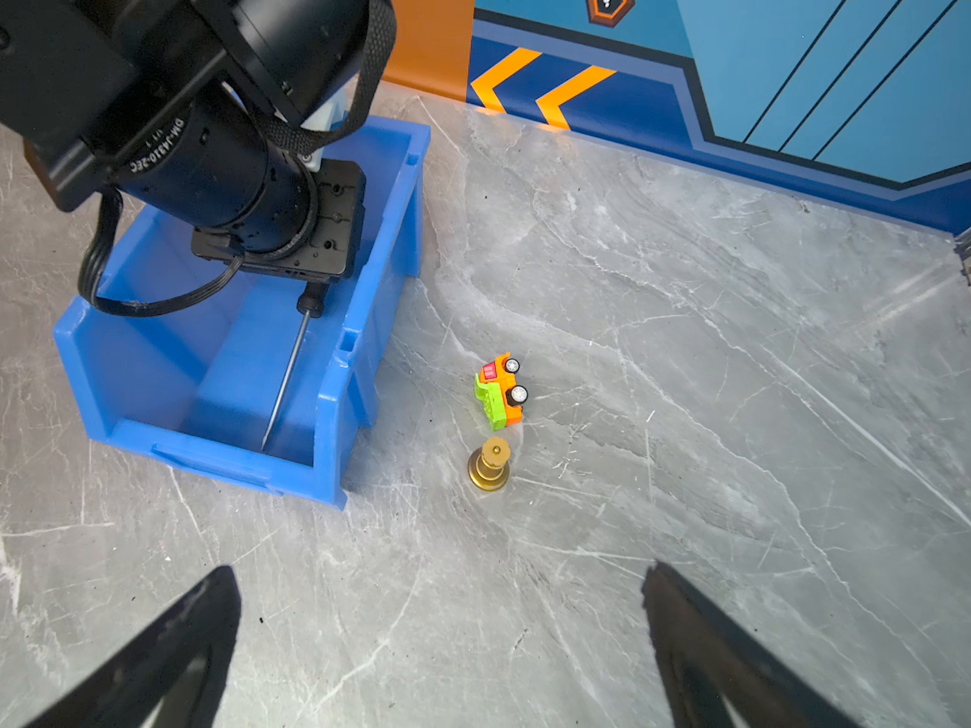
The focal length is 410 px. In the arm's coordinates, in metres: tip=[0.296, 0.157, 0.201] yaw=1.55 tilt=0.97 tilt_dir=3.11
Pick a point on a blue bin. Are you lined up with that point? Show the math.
Blue bin: at (250, 465)
Where the gripper would land if it went straight down: (432, 590)
Offset right in the picture: about -0.106 m
Offset up in the picture: about 0.060 m
Picture right, in the arm's axes = (cos(yaw), sin(yaw)) = (cos(1.55), sin(1.55)) = (0.021, 1.000)
Picture up, in the arm's axes = (-sin(yaw), cos(yaw)) = (-1.000, 0.021)
Move = offset right * picture right + offset up * picture up = -0.106 * (0.021, 1.000) + 0.060 * (-1.000, 0.021) = (-0.062, -0.105) m
New position = tip + move = (0.296, 0.157) + (-0.062, -0.105) = (0.234, 0.052) m
Length of the move = sqrt((-0.062)^2 + (-0.105)^2) = 0.122 m
Lined up (within 0.02 m)? 0.122 >= 0.02, so no
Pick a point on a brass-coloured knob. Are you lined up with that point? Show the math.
Brass-coloured knob: at (490, 465)
Where the gripper would land if it went straight down: (432, 590)
Offset right in the picture: about 0.035 m
Offset up in the picture: about 0.065 m
Picture right, in the arm's axes = (cos(yaw), sin(yaw)) = (cos(1.55), sin(1.55)) = (0.021, 1.000)
Picture up, in the arm's axes = (-sin(yaw), cos(yaw)) = (-1.000, 0.021)
Move = offset right * picture right + offset up * picture up = 0.035 * (0.021, 1.000) + 0.065 * (-1.000, 0.021) = (-0.064, 0.036) m
New position = tip + move = (0.296, 0.157) + (-0.064, 0.036) = (0.232, 0.193) m
Length of the move = sqrt((-0.064)^2 + 0.036^2) = 0.073 m
Lined up (within 0.02 m)? 0.073 >= 0.02, so no
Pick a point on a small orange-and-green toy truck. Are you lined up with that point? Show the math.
Small orange-and-green toy truck: at (499, 389)
Where the gripper would land if it went straight down: (432, 590)
Offset right in the picture: about 0.046 m
Offset up in the picture: about 0.121 m
Picture right, in the arm's axes = (cos(yaw), sin(yaw)) = (cos(1.55), sin(1.55)) = (0.021, 1.000)
Picture up, in the arm's axes = (-sin(yaw), cos(yaw)) = (-1.000, 0.021)
Move = offset right * picture right + offset up * picture up = 0.046 * (0.021, 1.000) + 0.121 * (-1.000, 0.021) = (-0.120, 0.049) m
New position = tip + move = (0.296, 0.157) + (-0.120, 0.049) = (0.176, 0.206) m
Length of the move = sqrt((-0.120)^2 + 0.049^2) = 0.130 m
Lined up (within 0.02 m)? 0.130 >= 0.02, so no
